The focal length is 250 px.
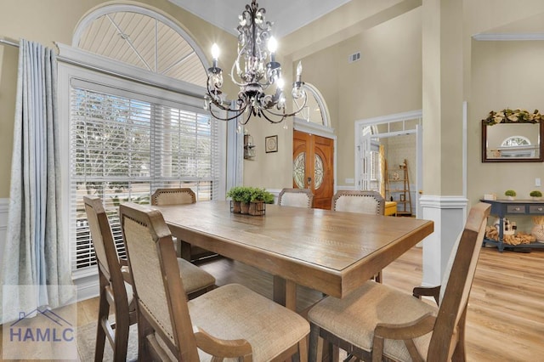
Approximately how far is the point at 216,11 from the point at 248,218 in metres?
3.05

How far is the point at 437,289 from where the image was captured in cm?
113

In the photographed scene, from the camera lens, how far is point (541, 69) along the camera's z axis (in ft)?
13.1

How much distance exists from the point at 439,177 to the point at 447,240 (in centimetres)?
60

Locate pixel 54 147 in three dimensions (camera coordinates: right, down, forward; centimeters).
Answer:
(-185, -29, 210)

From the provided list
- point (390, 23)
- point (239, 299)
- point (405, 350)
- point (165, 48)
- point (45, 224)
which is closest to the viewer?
point (405, 350)

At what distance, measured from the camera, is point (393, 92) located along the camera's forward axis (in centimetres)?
481

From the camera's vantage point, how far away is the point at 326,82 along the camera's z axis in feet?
18.0

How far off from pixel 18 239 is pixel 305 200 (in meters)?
2.40

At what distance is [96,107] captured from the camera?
7.93ft

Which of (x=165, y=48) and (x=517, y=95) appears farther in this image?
(x=517, y=95)

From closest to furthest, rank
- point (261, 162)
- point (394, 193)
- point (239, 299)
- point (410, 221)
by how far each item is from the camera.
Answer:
point (239, 299) → point (410, 221) → point (261, 162) → point (394, 193)

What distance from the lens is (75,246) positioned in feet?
7.62

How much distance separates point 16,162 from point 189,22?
240cm

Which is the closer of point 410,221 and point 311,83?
point 410,221

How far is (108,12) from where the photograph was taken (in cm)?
252

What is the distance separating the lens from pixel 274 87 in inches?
158

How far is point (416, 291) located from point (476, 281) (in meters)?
2.20

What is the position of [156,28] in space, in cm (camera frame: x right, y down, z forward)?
(-136, -180, 290)

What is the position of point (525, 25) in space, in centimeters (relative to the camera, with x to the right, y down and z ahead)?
(388, -239, 377)

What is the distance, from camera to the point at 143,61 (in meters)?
2.80

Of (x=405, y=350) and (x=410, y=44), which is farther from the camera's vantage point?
(x=410, y=44)

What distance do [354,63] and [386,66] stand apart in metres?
0.77
